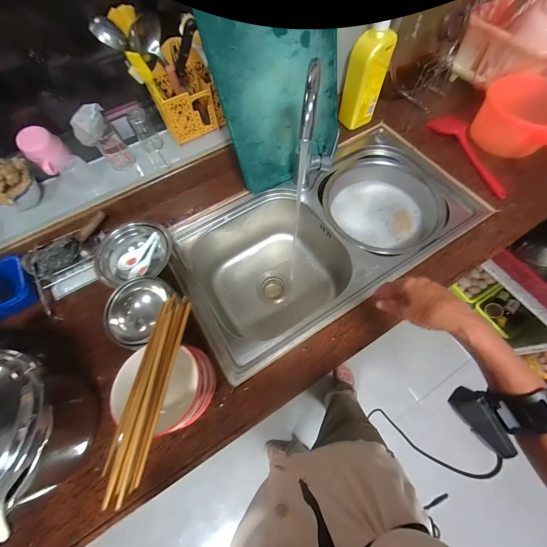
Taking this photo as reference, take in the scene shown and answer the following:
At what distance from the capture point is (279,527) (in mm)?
282

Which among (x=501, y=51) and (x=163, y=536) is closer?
(x=501, y=51)

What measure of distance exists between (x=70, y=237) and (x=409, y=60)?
1112 mm

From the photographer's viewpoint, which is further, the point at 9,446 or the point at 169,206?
the point at 169,206

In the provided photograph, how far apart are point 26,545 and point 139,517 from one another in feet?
3.042

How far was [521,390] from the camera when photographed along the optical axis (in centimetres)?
25.7

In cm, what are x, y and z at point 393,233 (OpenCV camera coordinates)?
(34.4, -11.6, 71.9)

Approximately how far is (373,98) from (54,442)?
3.716 feet

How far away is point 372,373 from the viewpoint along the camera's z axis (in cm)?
117.6

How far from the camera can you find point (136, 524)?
41.94 inches

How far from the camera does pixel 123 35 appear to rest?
0.473 metres

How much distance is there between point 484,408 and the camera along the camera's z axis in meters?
0.272

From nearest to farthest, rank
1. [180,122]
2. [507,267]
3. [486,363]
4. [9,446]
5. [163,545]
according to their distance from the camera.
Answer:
[486,363] < [9,446] < [180,122] < [507,267] < [163,545]

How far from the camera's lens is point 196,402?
374 mm

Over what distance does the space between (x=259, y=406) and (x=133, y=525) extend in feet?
3.780

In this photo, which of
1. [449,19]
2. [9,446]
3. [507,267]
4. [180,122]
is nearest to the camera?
[9,446]

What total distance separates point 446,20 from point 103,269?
42.64 inches

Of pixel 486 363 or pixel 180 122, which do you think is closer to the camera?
pixel 486 363

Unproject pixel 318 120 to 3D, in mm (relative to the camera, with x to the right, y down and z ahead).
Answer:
(119, -403, 658)

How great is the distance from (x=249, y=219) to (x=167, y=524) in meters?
1.338

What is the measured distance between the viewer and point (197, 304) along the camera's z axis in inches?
22.50

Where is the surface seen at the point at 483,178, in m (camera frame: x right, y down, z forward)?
(0.571, -0.259, 0.678)

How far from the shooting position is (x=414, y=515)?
1.032ft
